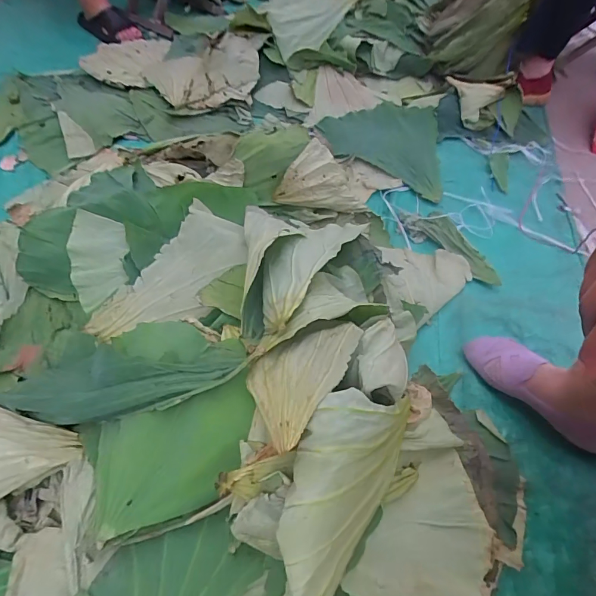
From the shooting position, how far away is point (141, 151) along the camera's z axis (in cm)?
106.7

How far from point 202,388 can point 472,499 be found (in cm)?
39.3

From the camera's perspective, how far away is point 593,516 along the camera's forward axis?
21.93 inches

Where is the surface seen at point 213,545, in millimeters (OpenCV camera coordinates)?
(-96, 282, 461)

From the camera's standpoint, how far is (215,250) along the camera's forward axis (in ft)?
2.608

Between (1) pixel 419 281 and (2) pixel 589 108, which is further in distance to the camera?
(2) pixel 589 108

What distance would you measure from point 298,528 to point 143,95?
4.345 ft

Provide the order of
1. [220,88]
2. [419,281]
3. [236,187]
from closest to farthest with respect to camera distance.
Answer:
[419,281] → [236,187] → [220,88]

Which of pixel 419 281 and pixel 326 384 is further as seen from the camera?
pixel 419 281

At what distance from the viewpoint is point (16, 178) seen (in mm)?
1051

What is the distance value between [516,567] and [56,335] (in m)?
0.773

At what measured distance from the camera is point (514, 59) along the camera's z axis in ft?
3.469

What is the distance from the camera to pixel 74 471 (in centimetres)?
54.8

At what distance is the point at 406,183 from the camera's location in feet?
3.256

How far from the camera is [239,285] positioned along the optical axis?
72.2cm

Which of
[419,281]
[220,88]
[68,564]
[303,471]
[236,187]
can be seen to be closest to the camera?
[303,471]

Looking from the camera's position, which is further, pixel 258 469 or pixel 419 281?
pixel 419 281

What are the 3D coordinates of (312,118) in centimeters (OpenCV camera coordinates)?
(4.2, -51.7, 122.1)

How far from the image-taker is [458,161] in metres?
1.053

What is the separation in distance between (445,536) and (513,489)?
14.8cm

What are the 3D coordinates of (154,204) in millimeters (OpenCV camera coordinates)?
(-277, -179, 820)

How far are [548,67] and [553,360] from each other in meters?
0.894

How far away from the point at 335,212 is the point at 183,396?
54.5 cm
